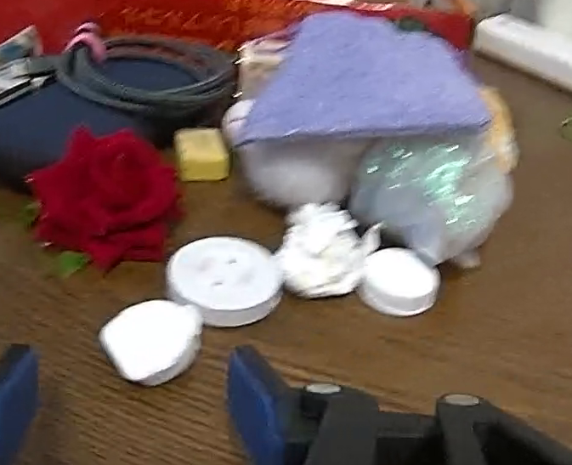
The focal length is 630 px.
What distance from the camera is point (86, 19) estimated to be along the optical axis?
0.358 metres

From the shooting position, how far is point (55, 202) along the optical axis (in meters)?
0.224

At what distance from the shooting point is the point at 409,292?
233mm

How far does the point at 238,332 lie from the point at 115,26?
0.232 metres

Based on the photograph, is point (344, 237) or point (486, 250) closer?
point (344, 237)

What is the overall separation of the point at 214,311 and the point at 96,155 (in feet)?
0.249

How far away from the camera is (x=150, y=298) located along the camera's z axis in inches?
8.80

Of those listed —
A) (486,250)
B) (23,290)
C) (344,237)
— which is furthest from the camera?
(486,250)

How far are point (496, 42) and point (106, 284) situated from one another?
0.419 m

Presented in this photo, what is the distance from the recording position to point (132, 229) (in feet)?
0.763

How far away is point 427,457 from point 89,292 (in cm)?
15.9

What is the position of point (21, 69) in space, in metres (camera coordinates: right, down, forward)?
(-0.148, -0.094, 0.330)

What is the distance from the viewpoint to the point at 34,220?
24.7cm

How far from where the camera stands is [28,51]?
0.339 m

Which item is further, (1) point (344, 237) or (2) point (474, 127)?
(1) point (344, 237)

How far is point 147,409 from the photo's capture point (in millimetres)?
184

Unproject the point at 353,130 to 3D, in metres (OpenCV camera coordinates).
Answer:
(0.025, -0.037, 0.230)

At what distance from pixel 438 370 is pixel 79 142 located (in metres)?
0.162

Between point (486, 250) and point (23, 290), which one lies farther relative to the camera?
point (486, 250)

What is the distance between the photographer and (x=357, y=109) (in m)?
0.236

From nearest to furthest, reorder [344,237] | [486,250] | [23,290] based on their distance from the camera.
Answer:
[23,290], [344,237], [486,250]

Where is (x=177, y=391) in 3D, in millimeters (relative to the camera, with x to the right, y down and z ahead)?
(-33, 50, 192)

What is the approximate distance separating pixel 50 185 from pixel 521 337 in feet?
0.629
